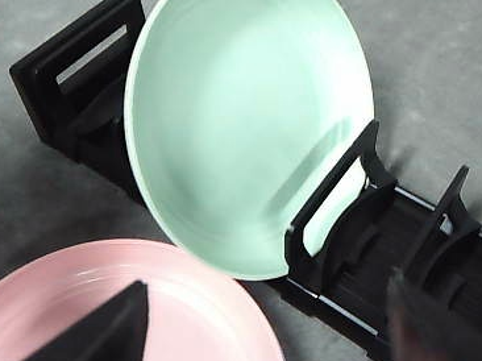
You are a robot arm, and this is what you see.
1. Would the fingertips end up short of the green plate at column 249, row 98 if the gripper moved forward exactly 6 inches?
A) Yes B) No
A) Yes
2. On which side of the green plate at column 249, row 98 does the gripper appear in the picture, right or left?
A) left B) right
B) right
